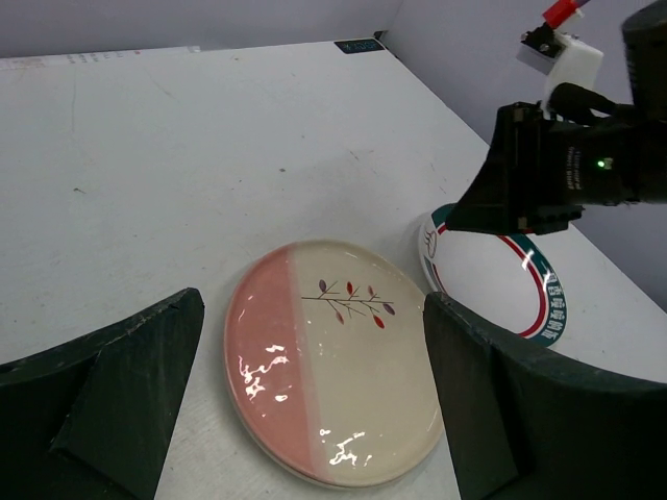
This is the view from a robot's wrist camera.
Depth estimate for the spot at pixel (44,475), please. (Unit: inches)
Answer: About 2.8 in
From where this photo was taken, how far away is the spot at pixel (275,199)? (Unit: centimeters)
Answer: About 44.4 cm
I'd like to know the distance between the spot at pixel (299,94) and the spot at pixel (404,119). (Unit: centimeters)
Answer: About 17.2 cm
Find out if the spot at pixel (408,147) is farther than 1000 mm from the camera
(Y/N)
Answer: N
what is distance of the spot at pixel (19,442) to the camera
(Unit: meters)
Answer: About 0.063 m
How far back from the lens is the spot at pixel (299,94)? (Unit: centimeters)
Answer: About 57.0 cm
